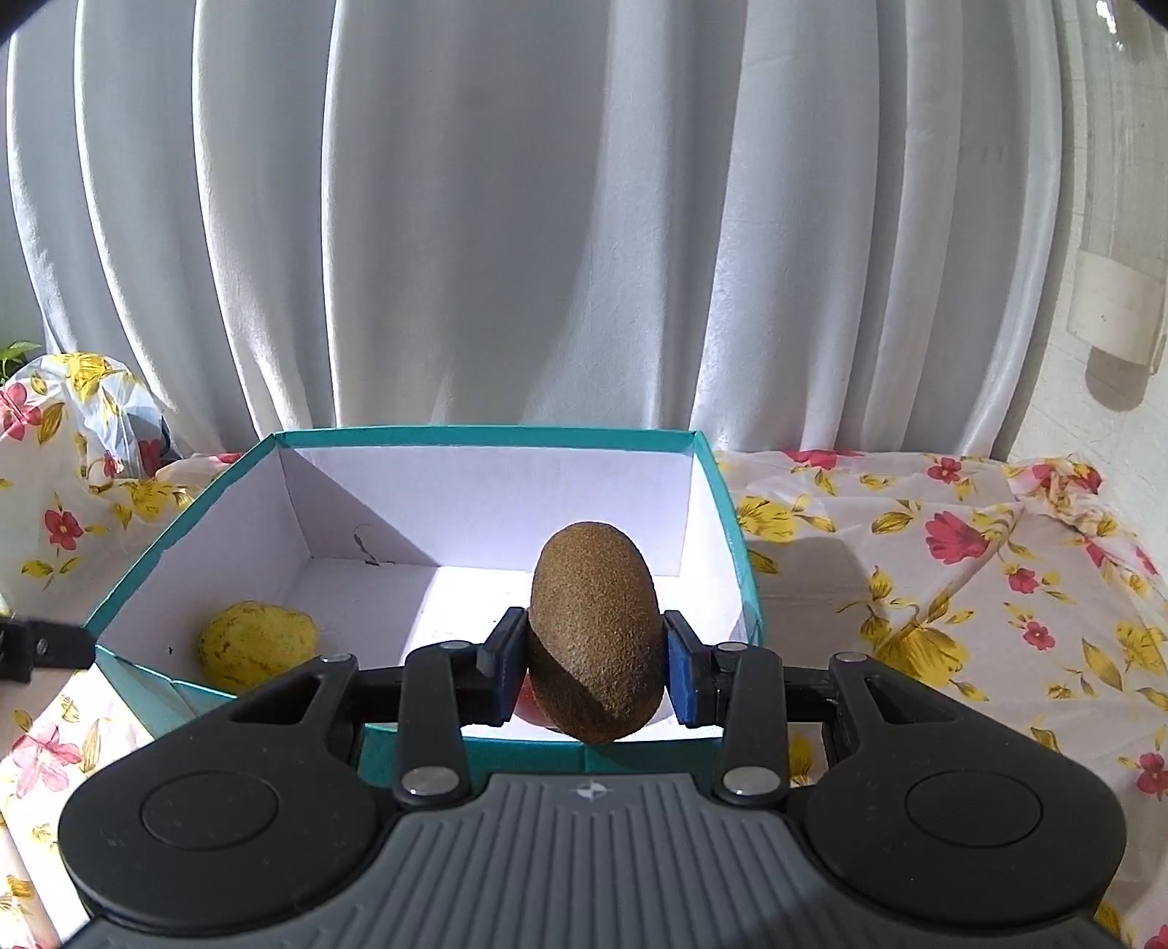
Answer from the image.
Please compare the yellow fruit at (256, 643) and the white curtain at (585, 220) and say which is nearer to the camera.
yellow fruit
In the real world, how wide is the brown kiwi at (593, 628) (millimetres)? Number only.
31
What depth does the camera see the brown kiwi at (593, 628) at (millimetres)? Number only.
115
